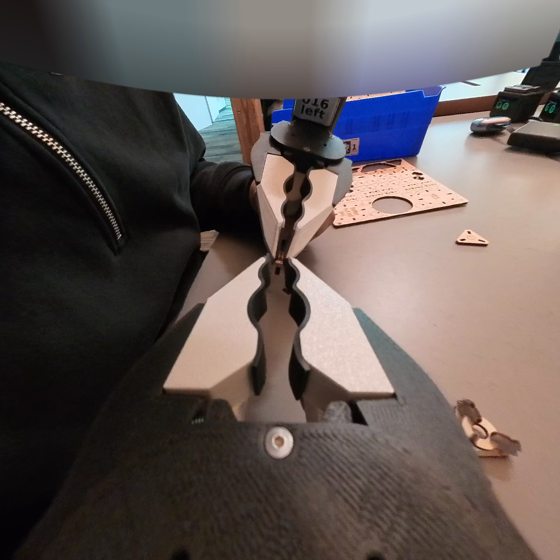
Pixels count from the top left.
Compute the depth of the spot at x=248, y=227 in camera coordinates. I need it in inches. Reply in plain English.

13.3 inches from the camera.

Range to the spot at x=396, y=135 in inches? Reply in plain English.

It's roughly 16.8 inches from the lens.

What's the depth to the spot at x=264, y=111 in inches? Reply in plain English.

Close to 79.9 inches.

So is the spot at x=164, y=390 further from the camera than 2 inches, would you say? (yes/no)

Yes.

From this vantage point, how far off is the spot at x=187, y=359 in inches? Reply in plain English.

Close to 2.8 inches.

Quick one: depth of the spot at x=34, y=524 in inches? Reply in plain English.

That's 5.0 inches.

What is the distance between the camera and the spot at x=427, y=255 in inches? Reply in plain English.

That's 10.1 inches.

